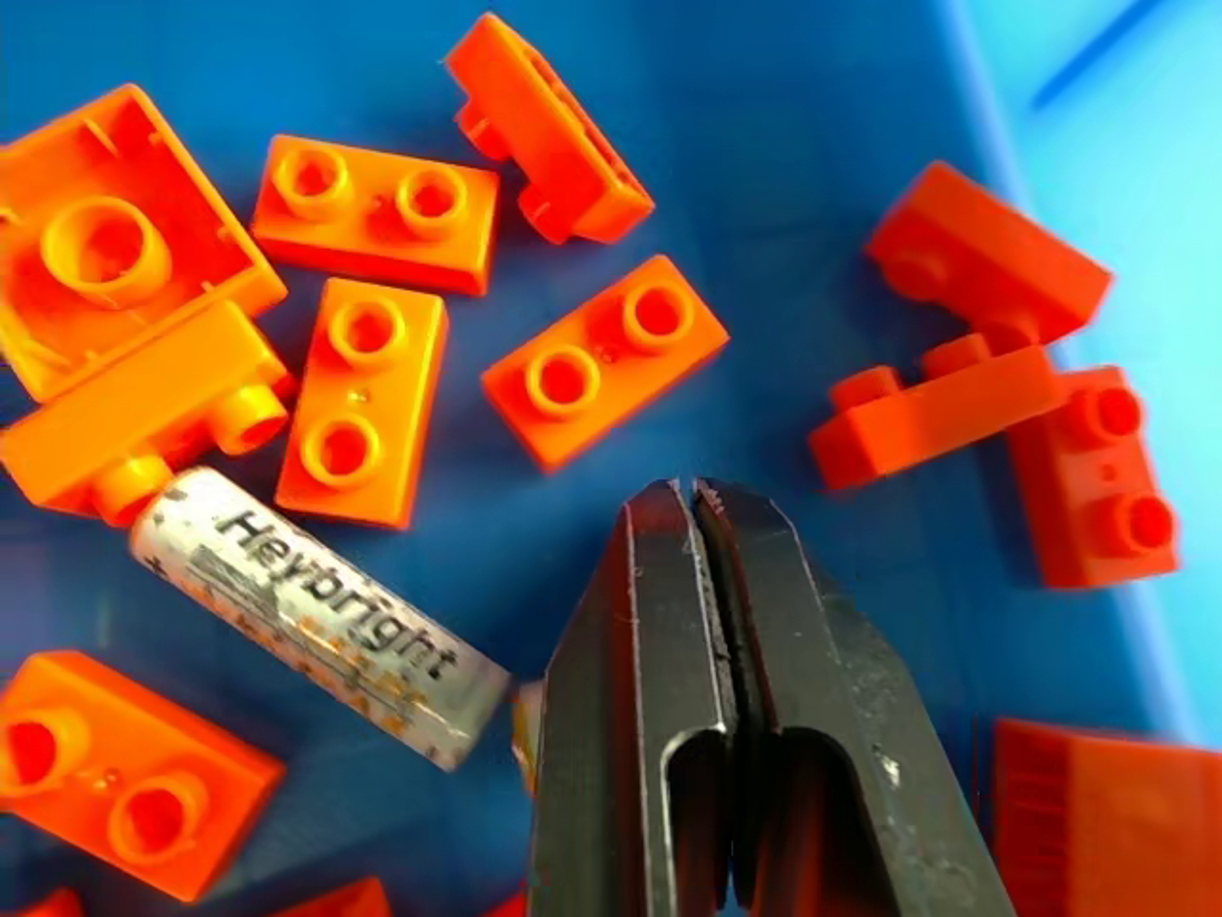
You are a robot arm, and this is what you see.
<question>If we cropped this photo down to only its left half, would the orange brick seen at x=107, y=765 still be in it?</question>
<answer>yes</answer>
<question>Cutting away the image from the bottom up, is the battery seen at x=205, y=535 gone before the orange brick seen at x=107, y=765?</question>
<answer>no</answer>
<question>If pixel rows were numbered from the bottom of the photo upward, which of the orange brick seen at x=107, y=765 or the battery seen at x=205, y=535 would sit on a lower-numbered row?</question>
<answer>the orange brick</answer>
